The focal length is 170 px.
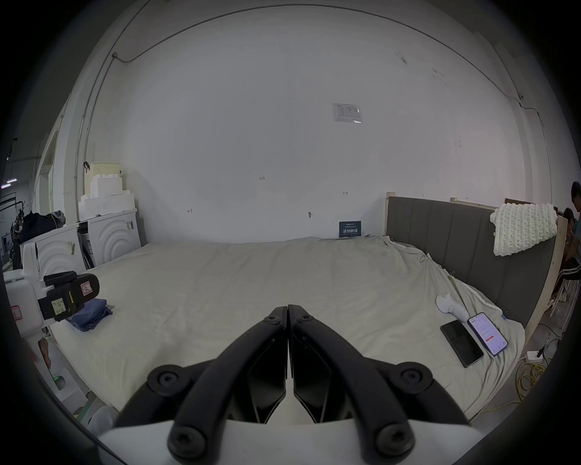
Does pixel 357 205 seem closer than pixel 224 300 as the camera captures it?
No

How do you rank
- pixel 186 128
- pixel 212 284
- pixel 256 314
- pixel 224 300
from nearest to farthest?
pixel 256 314, pixel 224 300, pixel 212 284, pixel 186 128

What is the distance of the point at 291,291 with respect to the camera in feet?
1.91

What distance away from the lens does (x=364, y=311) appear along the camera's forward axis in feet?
1.45

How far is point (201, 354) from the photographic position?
1.010 ft

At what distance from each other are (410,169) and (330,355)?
5.134ft

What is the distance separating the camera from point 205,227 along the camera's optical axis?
1298 millimetres

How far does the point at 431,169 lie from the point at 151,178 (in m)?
2.55

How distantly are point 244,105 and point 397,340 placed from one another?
1.59m

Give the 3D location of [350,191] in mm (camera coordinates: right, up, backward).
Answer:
(442, 311, -1207)

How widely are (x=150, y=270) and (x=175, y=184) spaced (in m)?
0.84

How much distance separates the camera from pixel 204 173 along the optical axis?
3.946 feet

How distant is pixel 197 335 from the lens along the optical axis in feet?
1.20

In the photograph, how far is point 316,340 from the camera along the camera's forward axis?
0.07m

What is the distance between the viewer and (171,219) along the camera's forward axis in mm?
1295

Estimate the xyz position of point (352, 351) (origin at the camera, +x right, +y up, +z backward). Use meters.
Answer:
(0.025, -0.048, -0.056)

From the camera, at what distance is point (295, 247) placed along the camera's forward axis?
1.05 metres

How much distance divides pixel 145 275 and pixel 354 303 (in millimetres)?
943

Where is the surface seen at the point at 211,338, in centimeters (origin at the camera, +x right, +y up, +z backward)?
(-20.4, -27.3, -36.0)

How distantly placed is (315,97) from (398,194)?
1.01m

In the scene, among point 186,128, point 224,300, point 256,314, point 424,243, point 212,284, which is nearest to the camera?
point 256,314

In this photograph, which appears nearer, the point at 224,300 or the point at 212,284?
the point at 224,300
